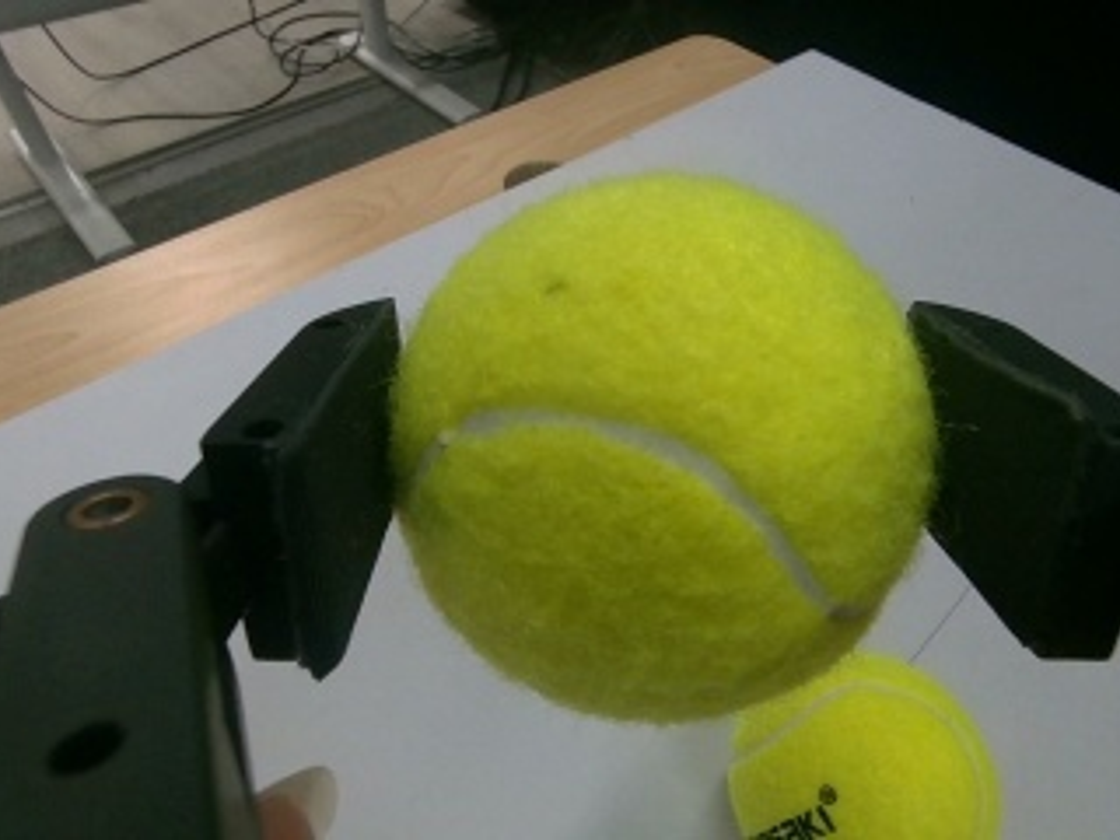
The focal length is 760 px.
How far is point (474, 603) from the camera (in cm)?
7.4
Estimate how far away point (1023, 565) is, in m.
0.081
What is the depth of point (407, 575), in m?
0.262
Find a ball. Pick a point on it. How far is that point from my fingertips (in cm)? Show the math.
Where the fingertips would meet: pixel (634, 387), depth ~ 10.8 cm
Ball: pixel (862, 764), depth ~ 17.4 cm
Ahead = object depth - fingertip depth = 17.4 - 10.8 = 6.6 cm
Right of the fingertips ~ 5.5 cm
Down from the fingertips ~ 8.4 cm
Straight-line distance = sqrt(ahead**2 + right**2 + down**2) = sqrt(6.6**2 + 5.5**2 + 8.4**2) = 12.0 cm
